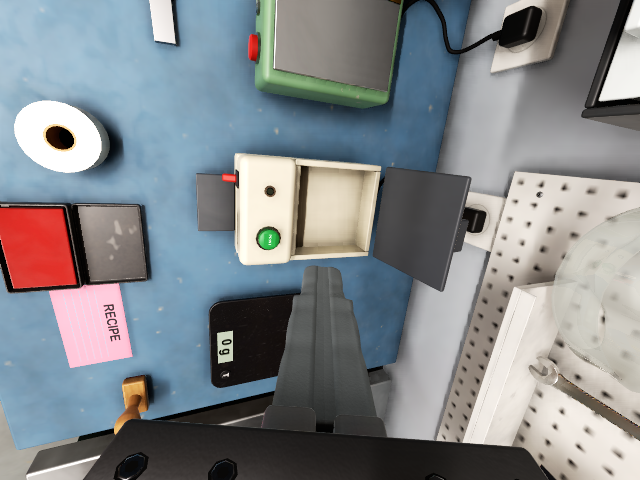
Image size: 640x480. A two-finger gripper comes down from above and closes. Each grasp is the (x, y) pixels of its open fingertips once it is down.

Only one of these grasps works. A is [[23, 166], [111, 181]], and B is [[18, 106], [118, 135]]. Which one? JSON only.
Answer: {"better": "B", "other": "slips"}

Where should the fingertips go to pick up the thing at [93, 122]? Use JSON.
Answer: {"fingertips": [[58, 94], [79, 178]]}

